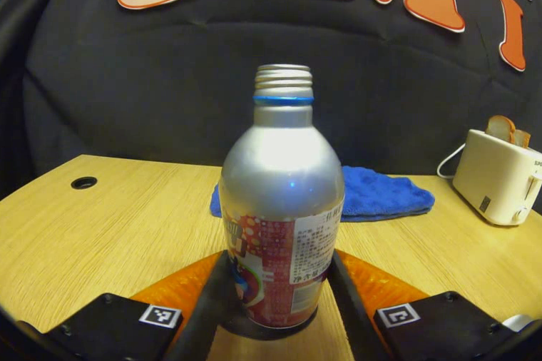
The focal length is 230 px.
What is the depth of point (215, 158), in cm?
47.0
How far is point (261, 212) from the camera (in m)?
0.09
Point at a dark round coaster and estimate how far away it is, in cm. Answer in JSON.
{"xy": [244, 329], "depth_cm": 13.1}
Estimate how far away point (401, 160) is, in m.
0.47
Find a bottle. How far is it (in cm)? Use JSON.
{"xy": [279, 184], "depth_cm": 9.1}
